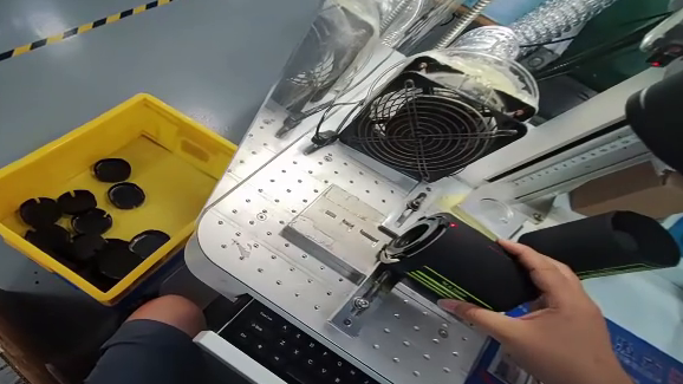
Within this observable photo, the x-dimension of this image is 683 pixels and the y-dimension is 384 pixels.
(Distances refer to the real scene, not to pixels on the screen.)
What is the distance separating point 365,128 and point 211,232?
0.27 metres

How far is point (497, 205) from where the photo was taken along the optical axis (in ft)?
2.02

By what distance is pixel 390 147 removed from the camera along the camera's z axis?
54.0 centimetres

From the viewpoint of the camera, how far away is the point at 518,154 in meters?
0.64

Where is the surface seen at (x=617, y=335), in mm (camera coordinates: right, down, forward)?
(329, 247, 604)

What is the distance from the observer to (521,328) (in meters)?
0.37

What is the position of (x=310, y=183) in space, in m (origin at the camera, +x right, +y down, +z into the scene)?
(-0.042, -0.014, 0.484)

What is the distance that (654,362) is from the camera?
1.976 feet

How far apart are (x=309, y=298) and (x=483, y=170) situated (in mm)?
382

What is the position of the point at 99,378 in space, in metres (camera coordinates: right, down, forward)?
(-0.316, 0.336, 0.413)

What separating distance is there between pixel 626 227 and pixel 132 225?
762 mm

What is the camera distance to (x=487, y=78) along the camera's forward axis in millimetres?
487

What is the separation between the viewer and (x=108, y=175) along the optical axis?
2.527 feet

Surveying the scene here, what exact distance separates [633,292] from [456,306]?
0.39 m

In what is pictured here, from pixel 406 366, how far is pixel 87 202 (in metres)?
0.72

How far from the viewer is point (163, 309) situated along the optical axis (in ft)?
1.78

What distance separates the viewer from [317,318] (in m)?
0.39

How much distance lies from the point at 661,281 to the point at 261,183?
0.61 m
